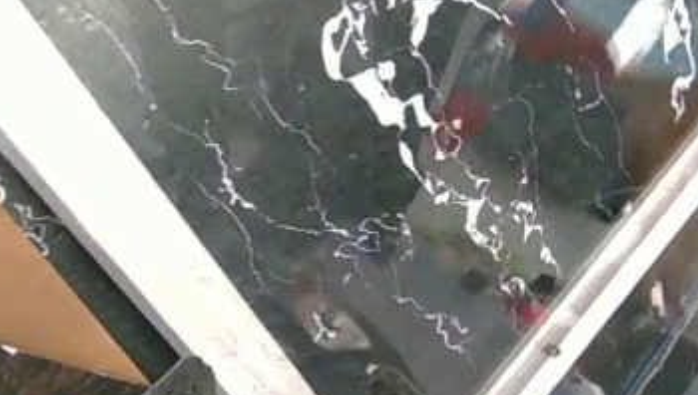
**What's the range from the camera to the spot at pixel [617, 372]? Roughly is fine. Say it as you would aloud.**
Four hundred fifty-five millimetres

**Looking at this photo, what's the depth of the spot at pixel [579, 218]? Roughly is fine. Say it as you would aloud.**
Three hundred ninety-seven millimetres

**What's the distance to the spot at pixel [170, 180] from the camera position? Roughly is fine. Say it as you would aloud.**
Two hundred fifty-three millimetres

